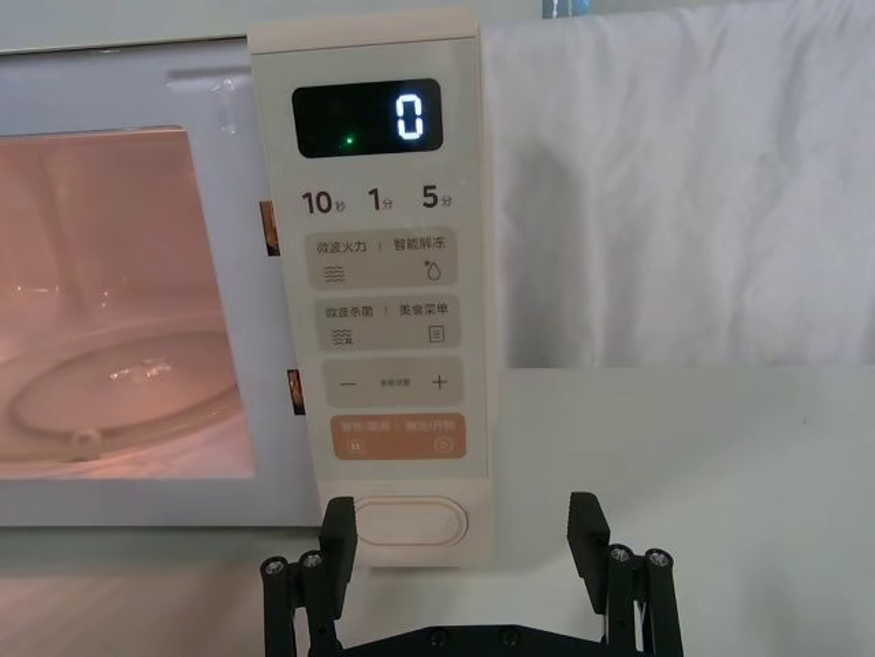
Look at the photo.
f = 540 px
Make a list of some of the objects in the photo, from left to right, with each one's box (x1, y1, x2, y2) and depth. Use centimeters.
- white microwave oven: [0, 10, 494, 564], 21.6 cm
- white cloth curtain: [484, 0, 875, 367], 51.1 cm

